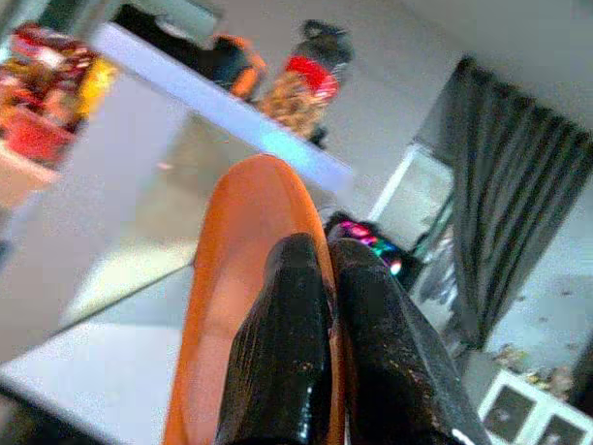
> How much more remote from the camera is the spot at column 113, row 94 than the spot at column 298, row 254? Use cm.
32.9
> I'm trying to tell which is farther from the camera, the spot at column 108, row 295 or the spot at column 287, row 216.
spot at column 108, row 295
> Can you estimate how far the spot at column 303, row 227 is from the spot at column 298, row 254? Use cm.
2.4
> What's the depth of the spot at column 352, row 376 in this frame? Use cm.
6.2
> From the camera, how far is the spot at column 46, row 397? Use cm.
34.8
> Checking: how far is the spot at column 303, row 227 from my camera right now? Use cm.
10.1
> How long would a straight line from the spot at column 287, row 216 to the spot at column 352, row 376 be? Use cm.
5.8
